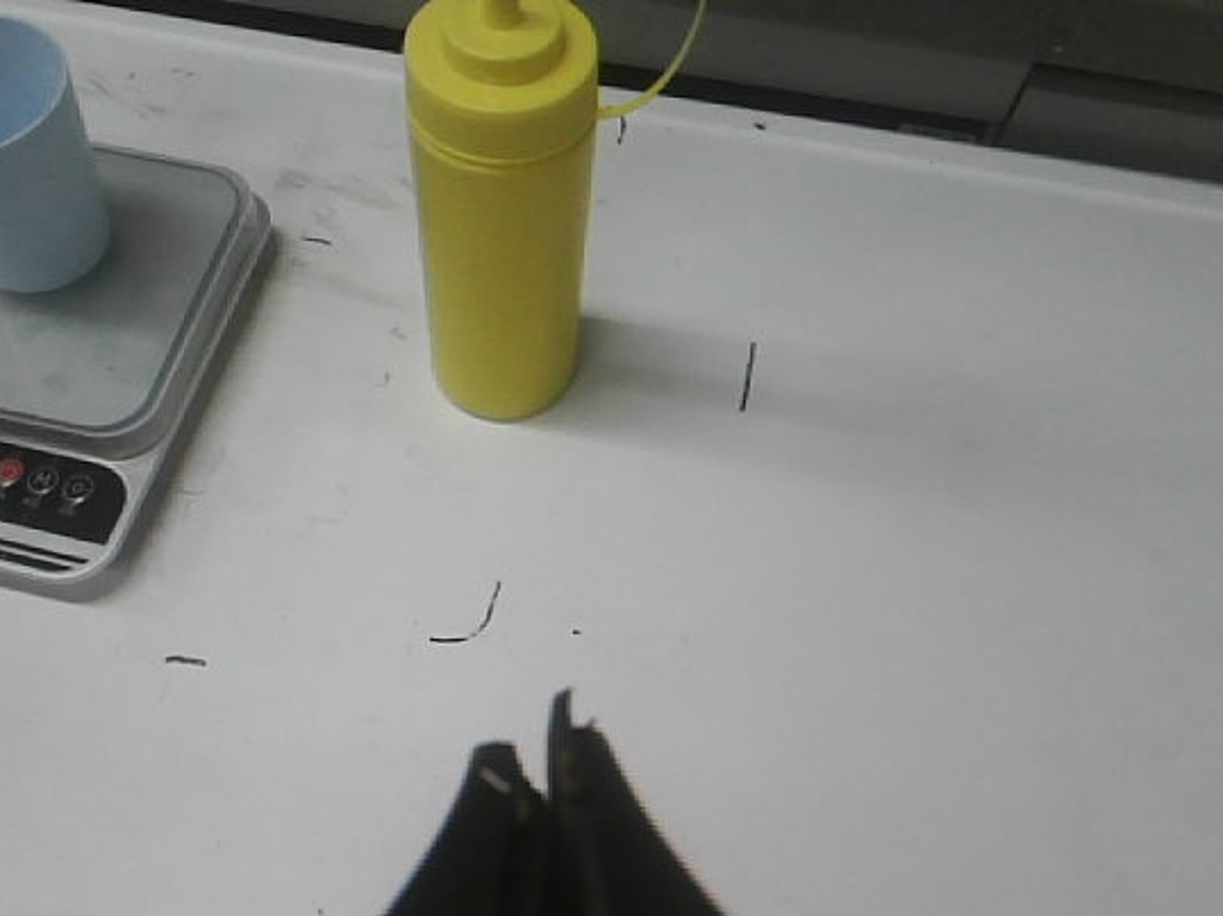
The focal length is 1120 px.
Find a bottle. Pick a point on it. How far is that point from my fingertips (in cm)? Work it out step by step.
Where the fingertips would meet: pixel (551, 826), depth ≈ 11.7 cm
Bottle: pixel (501, 69), depth ≈ 33.1 cm
Forward = object depth - fingertip depth = 33.1 - 11.7 = 21.4 cm
Right of the fingertips ≈ -0.9 cm
Down from the fingertips ≈ -16.4 cm
Total distance = √(forward² + right² + down²) = √(21.4² + (-0.9)² + (-16.4)²) = 27.0 cm
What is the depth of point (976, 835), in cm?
39.1
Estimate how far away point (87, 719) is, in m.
0.408
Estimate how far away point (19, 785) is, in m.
0.396
